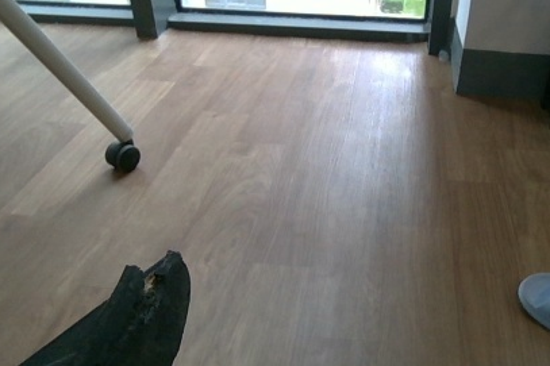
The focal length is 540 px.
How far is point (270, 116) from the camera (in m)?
1.180
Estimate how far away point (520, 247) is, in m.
0.829
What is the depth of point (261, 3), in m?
1.784
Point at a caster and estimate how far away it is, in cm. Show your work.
Pixel: (122, 154)
Opposite edges: (106, 156), (139, 156)
Size in the image = 139 − 106 = 33 px
True size ≈ 5.8 cm
Depth = focal length × true size ÷ size in the image = 540 × 5.8 ÷ 33 = 94.9 cm
